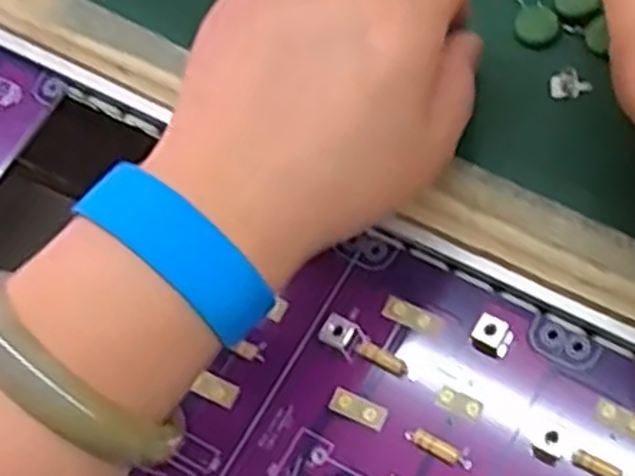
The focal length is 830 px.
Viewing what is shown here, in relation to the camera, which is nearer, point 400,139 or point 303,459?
point 400,139

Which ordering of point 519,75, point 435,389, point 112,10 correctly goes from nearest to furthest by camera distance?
point 435,389
point 519,75
point 112,10

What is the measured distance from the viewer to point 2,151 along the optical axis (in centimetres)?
37.5

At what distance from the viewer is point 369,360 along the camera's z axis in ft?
0.97

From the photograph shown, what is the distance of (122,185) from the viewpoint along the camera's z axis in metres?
0.25

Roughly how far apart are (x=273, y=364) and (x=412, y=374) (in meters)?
0.05

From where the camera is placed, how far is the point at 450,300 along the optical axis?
0.988ft

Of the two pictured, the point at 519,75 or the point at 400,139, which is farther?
the point at 519,75

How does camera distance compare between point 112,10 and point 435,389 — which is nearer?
point 435,389

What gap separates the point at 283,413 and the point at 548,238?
112 millimetres

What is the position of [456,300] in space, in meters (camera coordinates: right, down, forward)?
(0.051, 0.023, 0.301)

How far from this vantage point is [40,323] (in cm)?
22.6

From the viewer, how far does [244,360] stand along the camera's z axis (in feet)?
1.01

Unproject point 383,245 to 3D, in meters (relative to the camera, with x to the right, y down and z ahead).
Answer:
(0.025, 0.003, 0.315)

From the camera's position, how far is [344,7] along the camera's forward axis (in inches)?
9.53

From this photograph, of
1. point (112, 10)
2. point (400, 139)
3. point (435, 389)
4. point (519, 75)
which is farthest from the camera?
point (112, 10)

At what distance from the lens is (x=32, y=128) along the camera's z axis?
0.38 metres

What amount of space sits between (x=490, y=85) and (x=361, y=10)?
0.10m

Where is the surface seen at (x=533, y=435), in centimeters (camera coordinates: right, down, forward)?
(7.3, 6.7, 27.1)

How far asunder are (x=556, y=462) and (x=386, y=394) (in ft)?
0.21

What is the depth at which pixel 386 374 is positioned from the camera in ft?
0.96

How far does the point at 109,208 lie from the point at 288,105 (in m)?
0.06

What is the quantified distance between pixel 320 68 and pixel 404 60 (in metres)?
0.03
